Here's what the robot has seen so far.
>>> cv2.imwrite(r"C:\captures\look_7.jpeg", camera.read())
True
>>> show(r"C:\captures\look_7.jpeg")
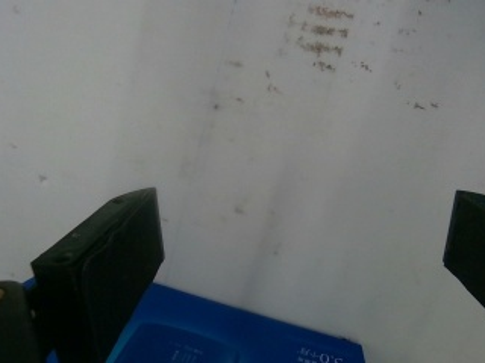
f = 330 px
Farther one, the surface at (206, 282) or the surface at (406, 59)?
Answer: the surface at (206, 282)
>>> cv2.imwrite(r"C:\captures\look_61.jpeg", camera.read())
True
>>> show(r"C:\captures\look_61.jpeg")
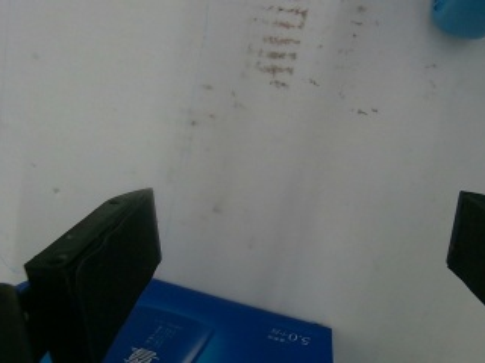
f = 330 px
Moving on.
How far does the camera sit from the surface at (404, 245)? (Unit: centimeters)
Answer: about 25.5 cm
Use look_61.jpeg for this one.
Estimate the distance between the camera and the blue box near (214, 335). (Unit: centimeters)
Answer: about 24.9 cm
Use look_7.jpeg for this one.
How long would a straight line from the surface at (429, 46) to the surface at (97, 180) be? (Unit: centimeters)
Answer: about 25.2 cm
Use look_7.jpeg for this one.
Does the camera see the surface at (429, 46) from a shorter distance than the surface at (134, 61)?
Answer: yes
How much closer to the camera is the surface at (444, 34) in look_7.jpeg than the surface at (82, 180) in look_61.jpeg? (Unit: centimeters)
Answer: 11.6 cm
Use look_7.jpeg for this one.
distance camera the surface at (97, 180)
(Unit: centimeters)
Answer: about 26.1 cm
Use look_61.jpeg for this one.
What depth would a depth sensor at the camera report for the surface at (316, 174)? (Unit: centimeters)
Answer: about 26.3 cm
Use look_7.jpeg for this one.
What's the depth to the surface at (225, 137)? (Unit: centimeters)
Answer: about 23.6 cm
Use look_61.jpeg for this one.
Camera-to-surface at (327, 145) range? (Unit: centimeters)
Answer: about 25.8 cm
